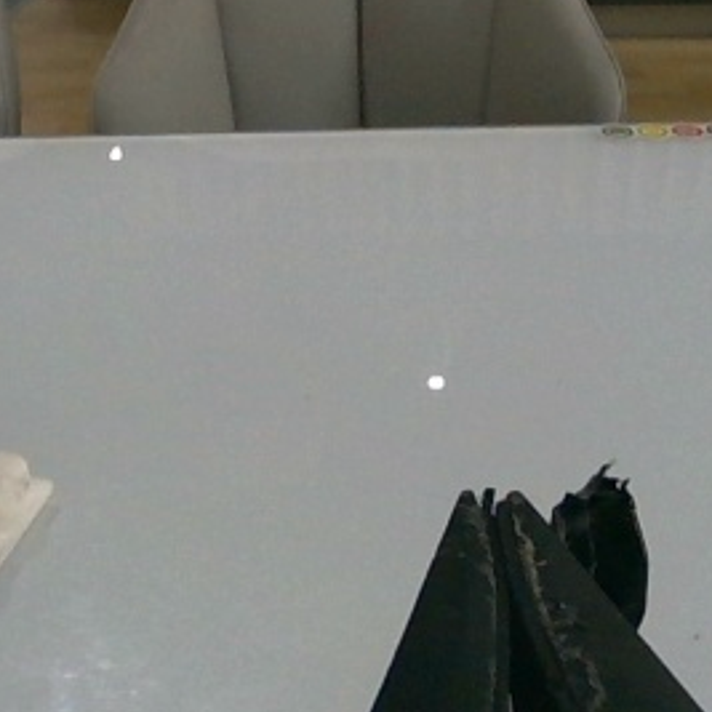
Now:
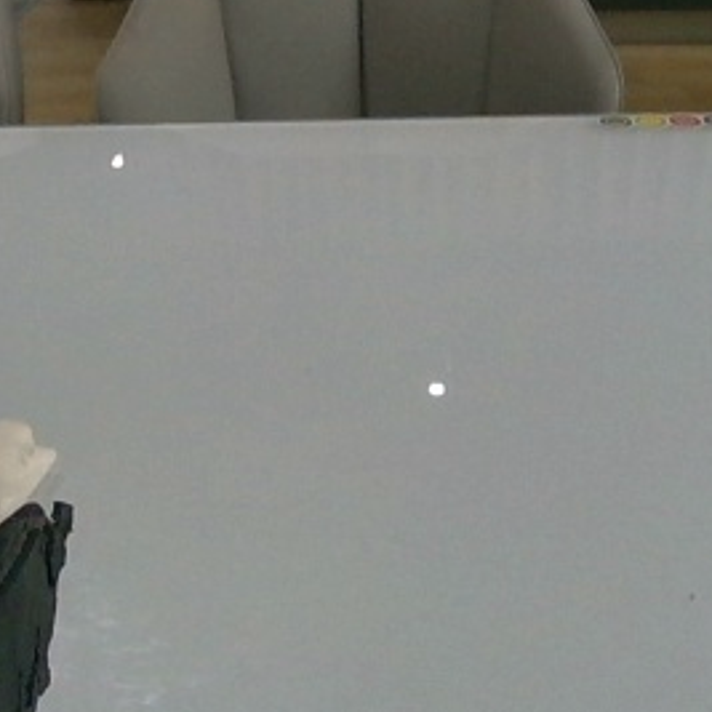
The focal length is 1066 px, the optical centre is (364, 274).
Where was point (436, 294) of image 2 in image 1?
[435, 314]
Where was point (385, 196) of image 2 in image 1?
[384, 209]
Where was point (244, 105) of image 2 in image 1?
[241, 108]
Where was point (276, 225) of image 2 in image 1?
[274, 241]
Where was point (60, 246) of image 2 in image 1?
[55, 263]
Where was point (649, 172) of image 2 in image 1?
[650, 183]
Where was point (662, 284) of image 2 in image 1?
[664, 302]
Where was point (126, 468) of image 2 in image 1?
[123, 498]
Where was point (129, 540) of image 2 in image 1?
[126, 575]
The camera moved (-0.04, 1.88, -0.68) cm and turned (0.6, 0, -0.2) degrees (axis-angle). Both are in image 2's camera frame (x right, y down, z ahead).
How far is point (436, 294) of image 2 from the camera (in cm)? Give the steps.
Same point in image 1: (435, 314)
Lens distortion: small
With the camera's turn undone = (435, 314) rotated by (-0.6, 0, 0.2) degrees = (435, 325)
Shift in y = 325 - 294 = 31 px
Pixels from centre = 325 - 274 = 51 px
Depth = (focal length · move down - pixels from centre · move ahead) / shift = (1066 · 1.88 - 51 · (-0.68)) / 31 = (2004.08 - (-34.68)) / 31 = 2038.76 / 31 = 65.8 cm
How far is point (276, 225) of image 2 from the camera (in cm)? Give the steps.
Same point in image 1: (274, 241)
Lens distortion: small
With the camera's turn undone = (274, 241) rotated by (-0.6, 0, 0.2) degrees = (274, 252)
Shift in y = 252 - 225 = 27 px
Pixels from centre = 252 - 274 = -22 px
Depth = (focal length · move down - pixels from centre · move ahead) / shift = (1066 · 1.88 - (-22) · (-0.68)) / 27 = (2004.08 - 14.96) / 27 = 1989.12 / 27 = 73.7 cm
